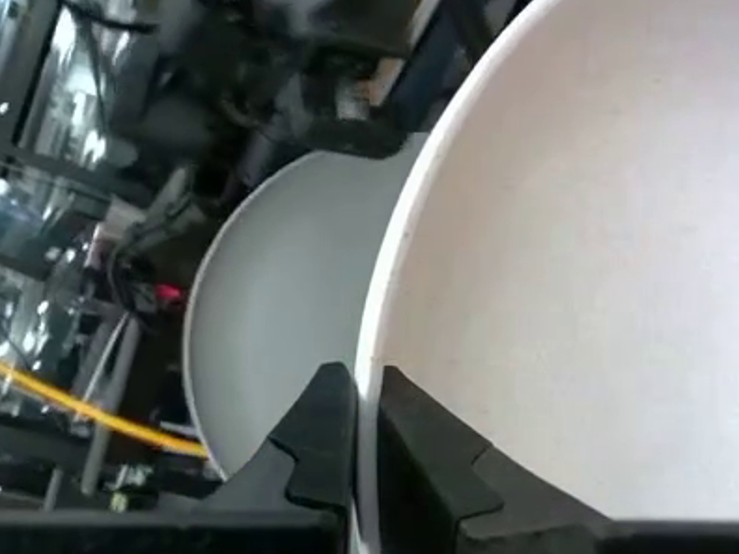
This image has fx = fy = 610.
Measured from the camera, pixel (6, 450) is 28.9 inches away.
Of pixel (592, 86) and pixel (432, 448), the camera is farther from pixel (592, 86).
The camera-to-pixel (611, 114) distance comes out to 5.6 inches.
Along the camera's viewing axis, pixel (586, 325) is 5.8 inches out.
